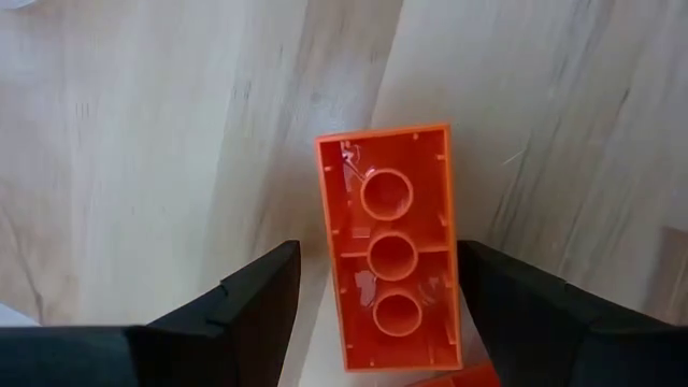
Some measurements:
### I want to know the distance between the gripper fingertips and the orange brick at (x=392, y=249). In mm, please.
Roughly 22 millimetres.

